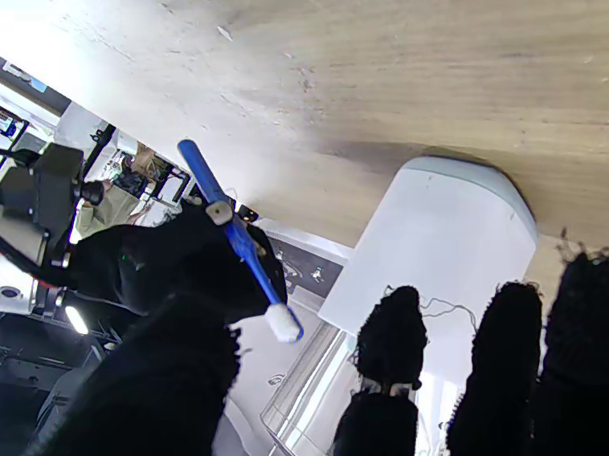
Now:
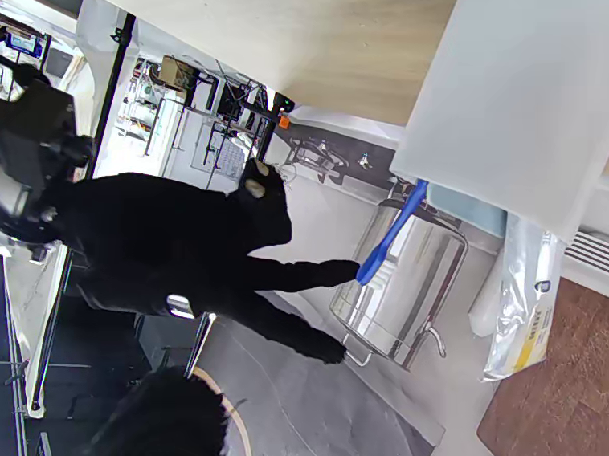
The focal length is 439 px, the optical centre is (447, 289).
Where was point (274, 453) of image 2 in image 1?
out of view
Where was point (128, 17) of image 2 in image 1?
[110, 126]
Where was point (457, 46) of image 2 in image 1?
[381, 225]
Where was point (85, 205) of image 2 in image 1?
moved
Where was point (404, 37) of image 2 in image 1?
[355, 190]
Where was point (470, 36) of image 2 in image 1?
[392, 220]
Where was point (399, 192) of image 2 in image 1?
hidden
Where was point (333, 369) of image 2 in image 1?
out of view
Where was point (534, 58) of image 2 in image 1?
[438, 244]
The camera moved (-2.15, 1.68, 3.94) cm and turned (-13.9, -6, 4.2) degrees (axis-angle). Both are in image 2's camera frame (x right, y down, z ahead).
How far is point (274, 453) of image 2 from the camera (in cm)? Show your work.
Same point in image 1: out of view, so can't triangulate
Estimated depth ~ 83.8 cm
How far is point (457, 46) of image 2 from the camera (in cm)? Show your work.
Same point in image 1: (381, 225)
Lens distortion: small
With the camera's turn undone = (381, 225) rotated by (13.9, 6, -4.2) degrees = (416, 115)
Shift in y = 115 - 46 = 69 px
Pixels from centre = 115 - 289 = -174 px
Depth = (focal length * move down - pixels from centre * move ahead) / shift = (439 * 1.68 - (-174) * 3.94) / 69 = (737.52 - (-685.56)) / 69 = 1423.08 / 69 = 20.6 cm
